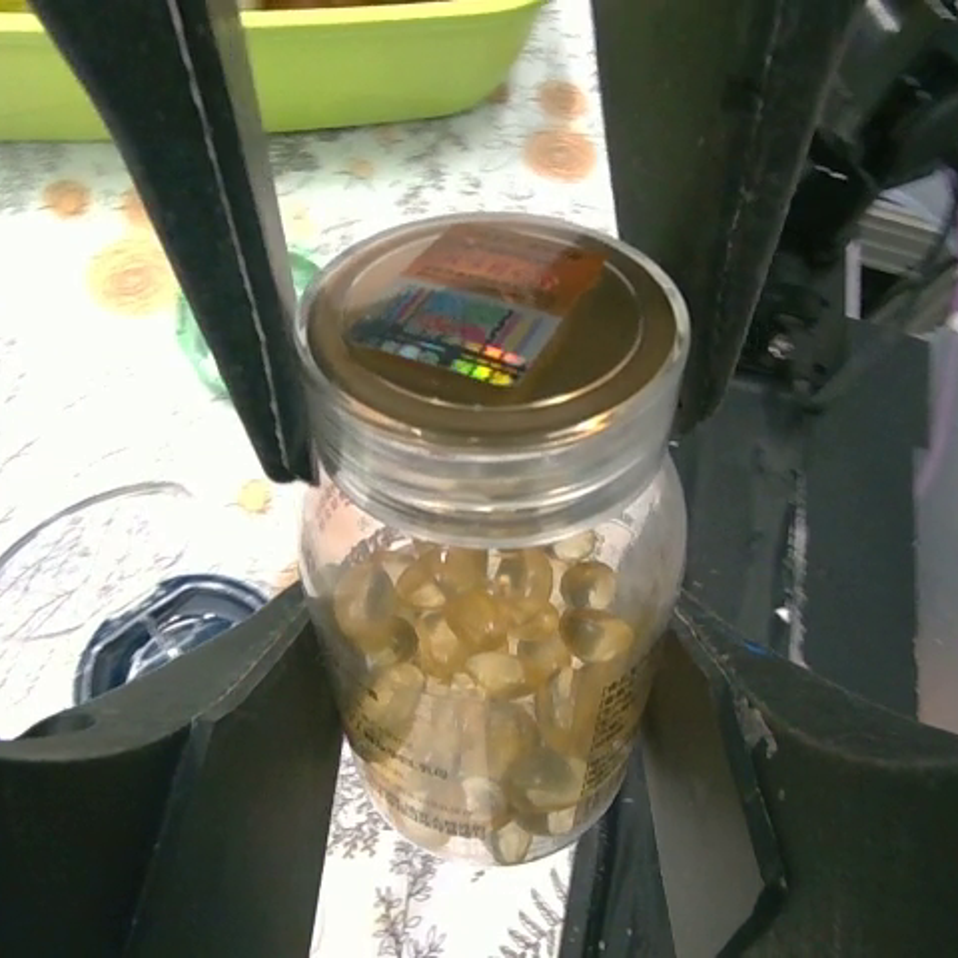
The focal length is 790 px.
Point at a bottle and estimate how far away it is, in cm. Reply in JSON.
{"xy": [491, 529], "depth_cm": 7.3}
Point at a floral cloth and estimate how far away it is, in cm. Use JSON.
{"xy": [40, 388], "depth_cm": 31.7}
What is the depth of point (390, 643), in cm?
8.9
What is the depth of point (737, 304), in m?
0.079
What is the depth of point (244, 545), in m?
0.304
